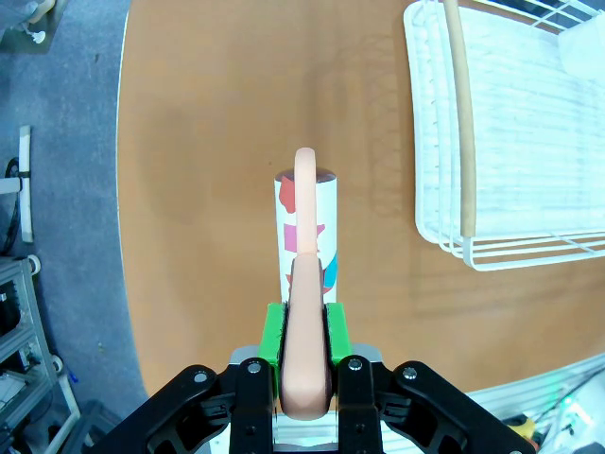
What depth would a depth sensor at the camera report for the table @ (208,141)? Tell me briefly.
Answer: Roughly 38.0 centimeters.
The handle @ (304,285): less than 6.7 centimeters from camera?
Answer: nope
Report the point-to-point distance between the rack @ (510,141) and the handle @ (304,285). Tell me briefly.
Answer: Around 40.7 centimeters.
Need the camera-distance difference: pixel (68,134) minus pixel (293,395). Tell me briefly.
Answer: The gap is 97.3 centimeters.
Next, the distance between the table @ (208,141) and pixel (465,223). Tell me briefly.
Answer: I get 29.0 centimeters.
Could you estimate how far pixel (13,218) is from the camera? Tell me briefly.
Answer: The depth is 109.9 centimeters.
Pixel (127,321) is how far from pixel (293,395)? Tell me briefly.
Answer: Straight line: 135.0 centimeters.
i need the depth for the rack @ (510,141)
Tell me briefly.
Answer: Somewhere near 39.9 centimeters.
